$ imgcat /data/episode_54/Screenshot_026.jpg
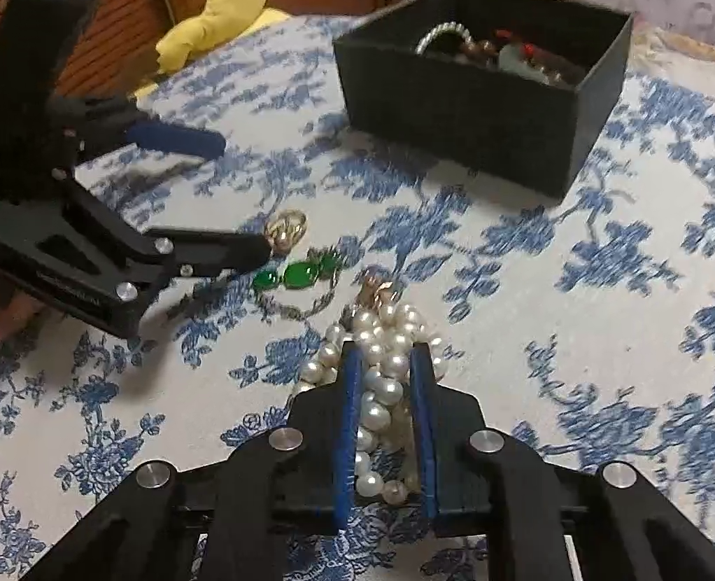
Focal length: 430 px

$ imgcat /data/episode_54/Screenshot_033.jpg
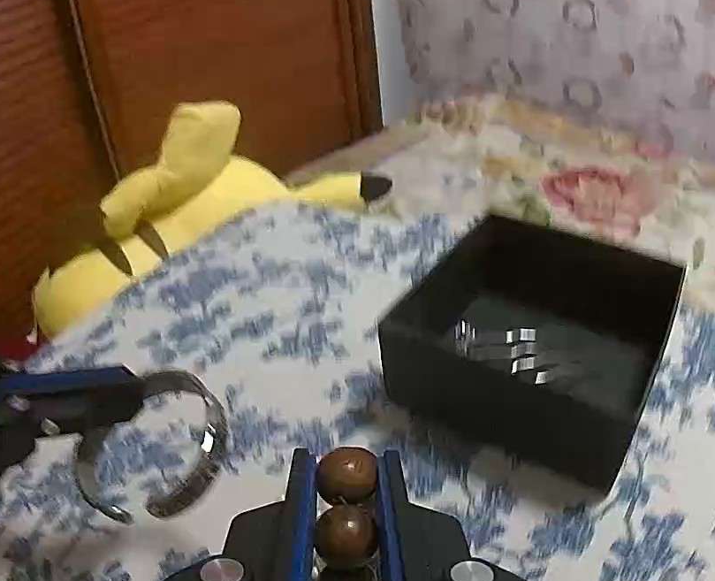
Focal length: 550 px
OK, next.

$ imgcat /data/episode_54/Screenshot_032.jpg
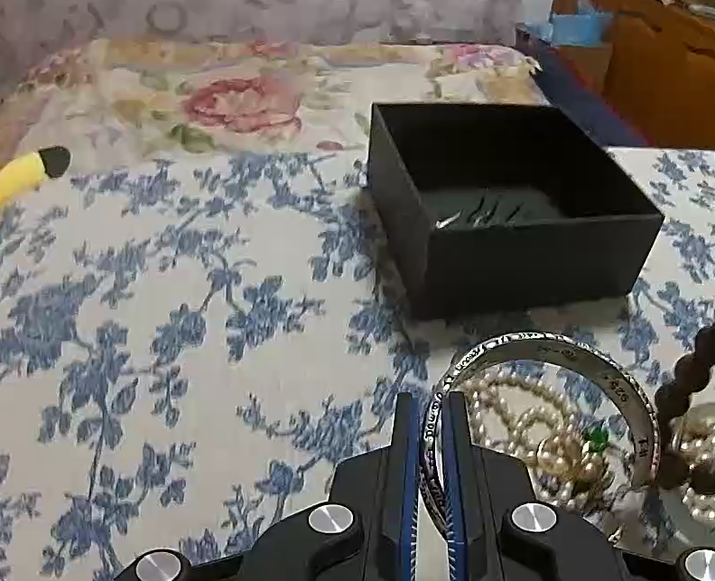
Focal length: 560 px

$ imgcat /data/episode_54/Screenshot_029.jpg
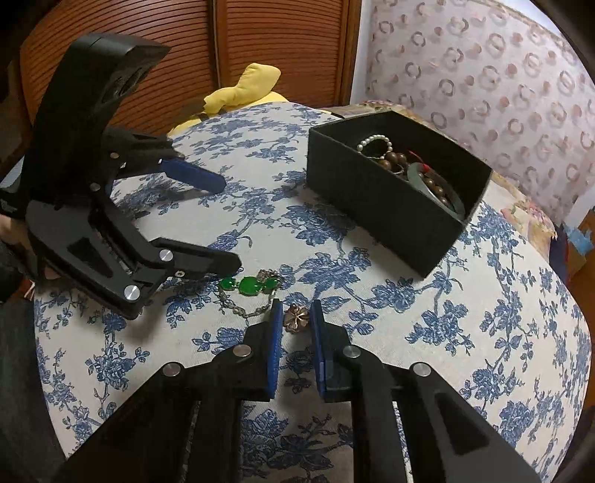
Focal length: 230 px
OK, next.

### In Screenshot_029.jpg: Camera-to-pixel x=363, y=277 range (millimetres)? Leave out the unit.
145

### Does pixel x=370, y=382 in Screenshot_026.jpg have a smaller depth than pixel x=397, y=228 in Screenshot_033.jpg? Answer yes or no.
yes

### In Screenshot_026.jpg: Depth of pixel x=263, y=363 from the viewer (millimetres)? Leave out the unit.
155

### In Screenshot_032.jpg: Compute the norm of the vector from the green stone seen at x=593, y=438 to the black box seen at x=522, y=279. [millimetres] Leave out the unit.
84

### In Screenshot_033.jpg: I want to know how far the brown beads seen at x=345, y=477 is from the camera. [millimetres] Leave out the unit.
110

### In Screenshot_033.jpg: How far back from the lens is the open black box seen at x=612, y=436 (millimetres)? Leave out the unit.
200

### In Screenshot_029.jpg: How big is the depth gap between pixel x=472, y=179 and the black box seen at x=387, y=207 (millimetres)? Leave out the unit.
29

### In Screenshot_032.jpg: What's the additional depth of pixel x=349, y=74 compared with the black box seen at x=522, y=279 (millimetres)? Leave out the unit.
981

